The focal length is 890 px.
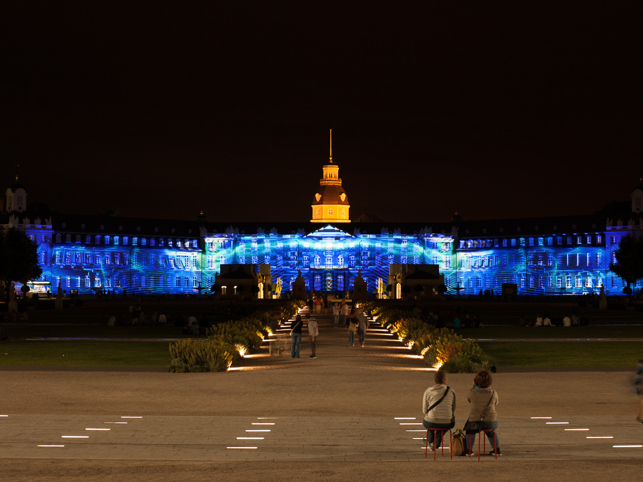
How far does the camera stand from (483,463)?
43.5 feet

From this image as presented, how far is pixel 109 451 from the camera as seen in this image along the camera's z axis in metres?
14.2

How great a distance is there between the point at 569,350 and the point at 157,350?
1557cm

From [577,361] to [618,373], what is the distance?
12.5ft

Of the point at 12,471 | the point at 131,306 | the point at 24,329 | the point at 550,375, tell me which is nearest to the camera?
the point at 12,471

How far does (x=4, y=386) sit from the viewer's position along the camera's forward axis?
2243cm

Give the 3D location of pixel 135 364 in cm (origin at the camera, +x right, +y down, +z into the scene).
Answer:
(-596, 394, 2861)

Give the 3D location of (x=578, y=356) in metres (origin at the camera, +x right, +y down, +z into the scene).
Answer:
(9.02, 4.06, 31.16)

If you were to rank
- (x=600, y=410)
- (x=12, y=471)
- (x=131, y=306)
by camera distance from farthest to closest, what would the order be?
(x=131, y=306)
(x=600, y=410)
(x=12, y=471)

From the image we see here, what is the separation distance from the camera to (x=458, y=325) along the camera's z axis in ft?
158

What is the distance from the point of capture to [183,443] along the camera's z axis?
14803mm

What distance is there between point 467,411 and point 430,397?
4.75 meters

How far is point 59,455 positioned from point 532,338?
30.6m

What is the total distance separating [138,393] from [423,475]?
34.7 ft

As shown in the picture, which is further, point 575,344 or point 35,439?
point 575,344

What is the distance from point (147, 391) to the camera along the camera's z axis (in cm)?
2174

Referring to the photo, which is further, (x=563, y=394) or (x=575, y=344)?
(x=575, y=344)

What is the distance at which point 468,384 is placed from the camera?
23048mm

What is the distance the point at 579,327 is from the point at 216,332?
23.4 meters

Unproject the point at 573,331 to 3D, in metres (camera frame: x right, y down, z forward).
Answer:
(13.16, 4.71, 46.43)

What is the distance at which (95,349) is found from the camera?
34015 millimetres

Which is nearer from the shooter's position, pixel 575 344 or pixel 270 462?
pixel 270 462

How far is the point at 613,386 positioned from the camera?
22690 mm
